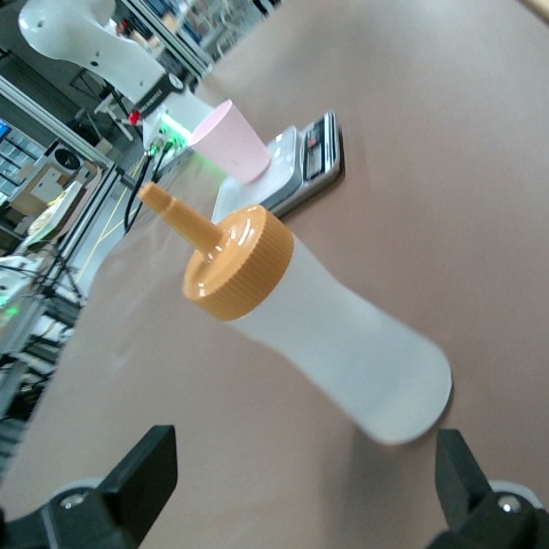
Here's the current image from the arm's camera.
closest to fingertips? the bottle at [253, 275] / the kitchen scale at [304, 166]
Go with the bottle.
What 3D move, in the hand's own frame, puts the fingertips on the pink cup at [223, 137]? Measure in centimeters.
Looks like 12.1 cm left, 18.0 cm up and 38.0 cm forward.
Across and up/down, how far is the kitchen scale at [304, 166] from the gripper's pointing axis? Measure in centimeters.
To center the kitchen scale at [304, 166] on the tool axis, the gripper moves 2.7 cm left and 14.8 cm up.
